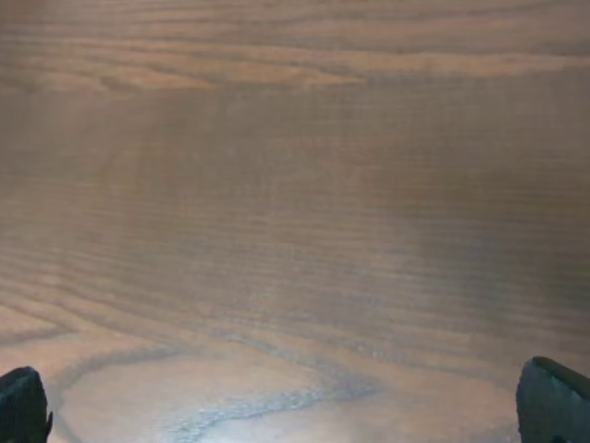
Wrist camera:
**Pixel (23, 183) and pixel (110, 60): distance? Report lengths in inches.**
Measured in 3D, the distance from pixel (23, 183) to pixel (110, 60) is 4.6 inches.

**Say the depth of pixel (110, 60). Report lengths in inches.**
Judging by eye, pixel (110, 60) is 14.8 inches from the camera.

**Estimate how far from the lens pixel (83, 78) is. Report lengths in inches.**
Seen from the camera, pixel (83, 78) lies at a depth of 14.9 inches.

**So which is further, pixel (146, 219) or pixel (527, 254)?**
Checking pixel (146, 219) against pixel (527, 254), the farther from the camera turns out to be pixel (146, 219).

**depth of pixel (15, 263)
Report lengths in inches.**
The camera sees pixel (15, 263) at a depth of 13.1 inches.

**Give the depth of pixel (23, 183) relative to the camera. Report lengths in inches.**
Pixel (23, 183) lies at roughly 14.1 inches from the camera.

**how about pixel (18, 209), is it farther than 31 inches from the camera
(Y/N)**
N

